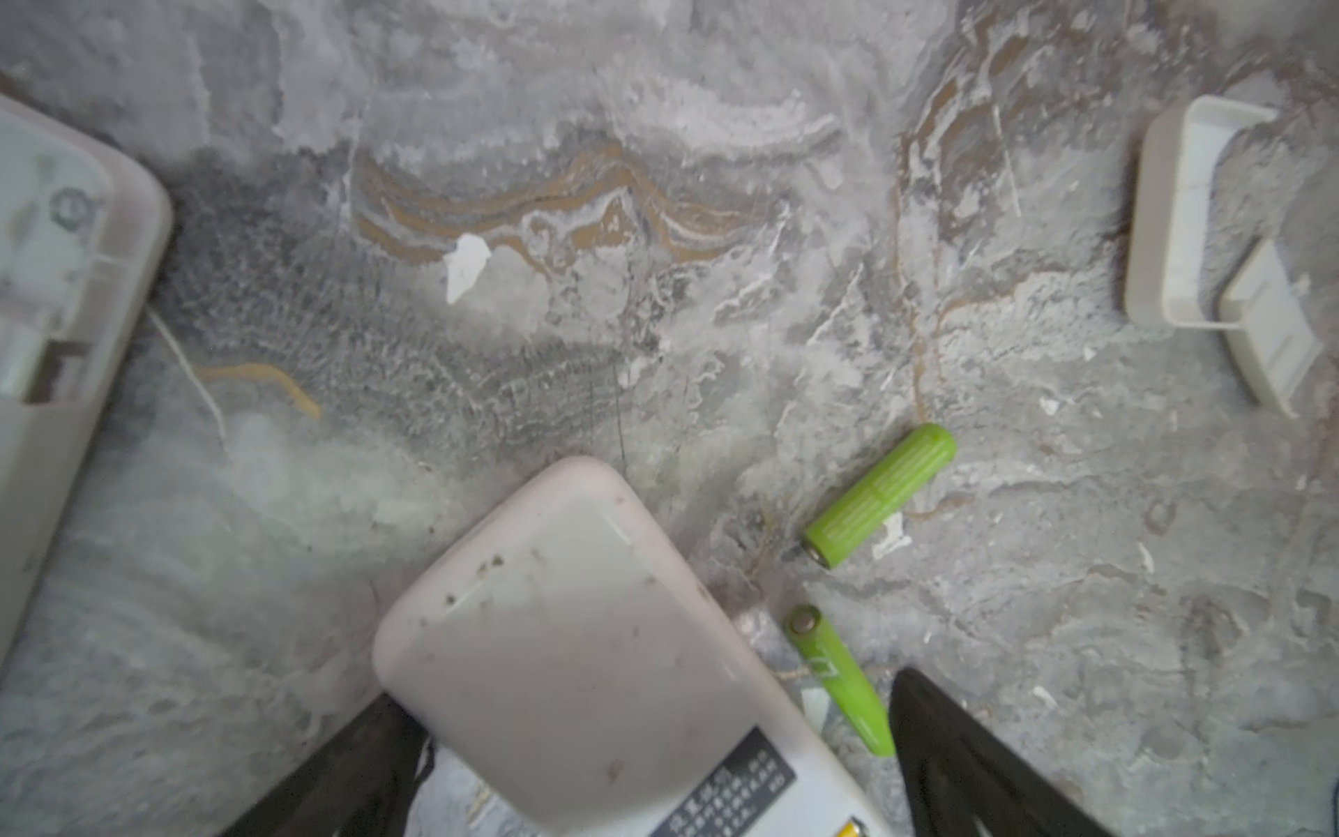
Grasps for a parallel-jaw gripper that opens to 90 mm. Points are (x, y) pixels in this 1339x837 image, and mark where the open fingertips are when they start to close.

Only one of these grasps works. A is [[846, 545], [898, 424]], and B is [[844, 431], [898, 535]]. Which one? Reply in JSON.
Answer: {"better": "B", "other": "too_narrow"}

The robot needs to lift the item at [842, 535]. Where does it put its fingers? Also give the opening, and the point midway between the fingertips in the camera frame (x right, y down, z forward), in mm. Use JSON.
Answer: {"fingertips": [[838, 435], [895, 538]], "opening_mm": 32, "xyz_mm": [54, 14, 119]}

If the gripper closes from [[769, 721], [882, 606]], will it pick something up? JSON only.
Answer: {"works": true}

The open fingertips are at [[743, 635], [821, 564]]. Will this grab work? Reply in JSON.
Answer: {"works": false, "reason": "slips"}

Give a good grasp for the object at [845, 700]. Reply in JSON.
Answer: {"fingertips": [[789, 720], [878, 628]]}

